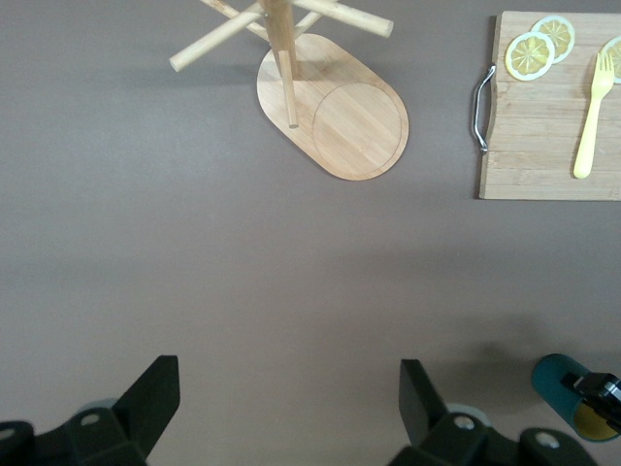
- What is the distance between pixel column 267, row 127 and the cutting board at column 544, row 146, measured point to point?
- Looks like 37.8 cm.
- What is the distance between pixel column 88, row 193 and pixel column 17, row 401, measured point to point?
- Looks like 34.8 cm.
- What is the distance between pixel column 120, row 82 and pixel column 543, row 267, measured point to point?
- Looks like 64.9 cm.
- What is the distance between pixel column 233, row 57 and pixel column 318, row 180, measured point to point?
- Looks like 19.5 cm.
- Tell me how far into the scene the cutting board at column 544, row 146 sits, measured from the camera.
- That's 50.7 cm.
